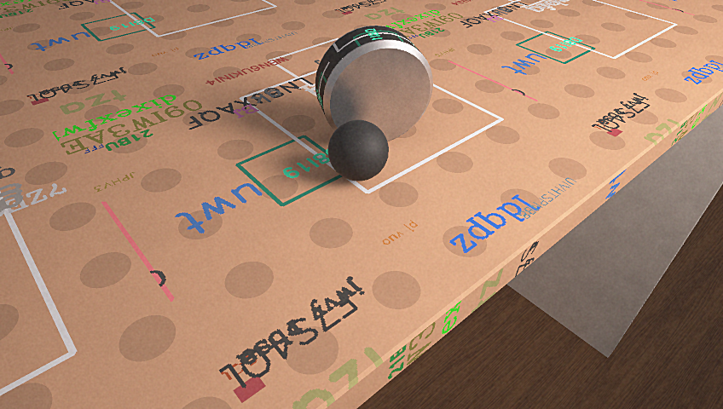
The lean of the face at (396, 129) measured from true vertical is 0 deg.
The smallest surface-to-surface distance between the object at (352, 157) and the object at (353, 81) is 0.9 cm.
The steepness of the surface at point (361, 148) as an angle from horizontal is 52 deg.
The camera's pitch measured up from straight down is 49 deg.
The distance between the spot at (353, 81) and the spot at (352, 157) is 5.8 cm.
